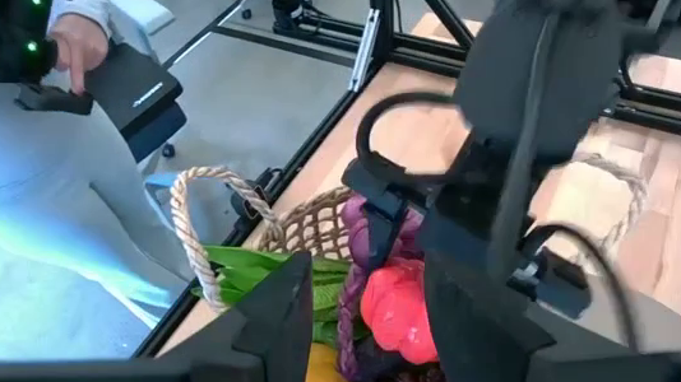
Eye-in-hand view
Of the spot at 417,381 and the spot at 293,107, nearest the camera position is the spot at 417,381.
The spot at 291,205 has a depth from the camera of 66.4 cm.
Comparing the spot at 624,159 with the spot at 486,55, the object at greater depth is the spot at 624,159.
